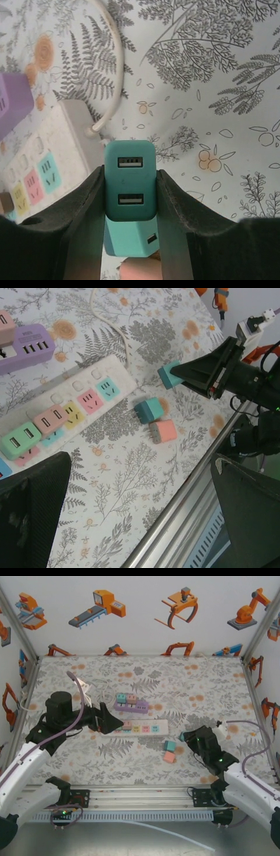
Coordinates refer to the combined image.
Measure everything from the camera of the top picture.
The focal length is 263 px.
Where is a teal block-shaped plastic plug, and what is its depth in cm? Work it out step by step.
Position in the image: (130, 180)
Endpoints: (130, 140), (130, 220)
Size in pixels = 220 - 140 = 80 px
Actual size: about 3.9 cm
Depth = focal length * actual size / size in pixels = 263 * 3.9 / 80 = 12.8 cm
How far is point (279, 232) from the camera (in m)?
0.033
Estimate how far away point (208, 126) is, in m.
0.174
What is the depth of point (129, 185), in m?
0.115
